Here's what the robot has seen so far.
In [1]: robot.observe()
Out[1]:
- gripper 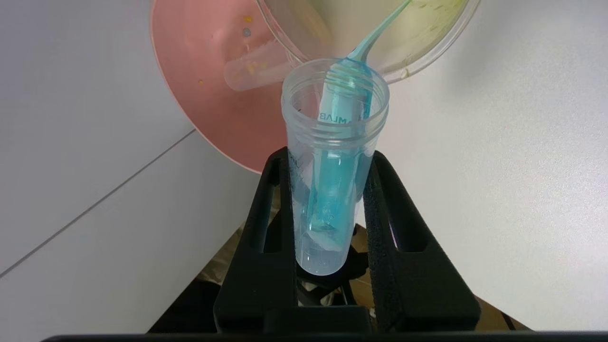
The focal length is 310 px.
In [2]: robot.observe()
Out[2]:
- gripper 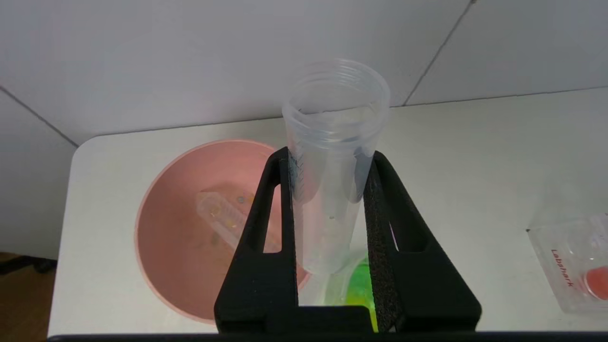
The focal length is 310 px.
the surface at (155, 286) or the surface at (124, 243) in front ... The surface at (155, 286)
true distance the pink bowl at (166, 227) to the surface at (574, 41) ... 18.0 inches
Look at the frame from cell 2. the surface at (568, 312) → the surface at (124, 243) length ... 18.2 inches
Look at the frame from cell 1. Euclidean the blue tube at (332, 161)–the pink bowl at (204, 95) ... 7.9 inches
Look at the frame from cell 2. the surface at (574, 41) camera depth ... 12.9 inches
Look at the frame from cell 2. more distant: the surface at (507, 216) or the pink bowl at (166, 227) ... The surface at (507, 216)
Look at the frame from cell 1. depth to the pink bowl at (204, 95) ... 10.6 inches
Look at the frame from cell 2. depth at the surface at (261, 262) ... 3.0 inches
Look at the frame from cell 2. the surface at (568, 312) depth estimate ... 12.4 inches
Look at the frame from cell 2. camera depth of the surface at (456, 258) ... 12.9 inches
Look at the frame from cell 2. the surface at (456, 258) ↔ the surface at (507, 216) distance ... 3.4 inches
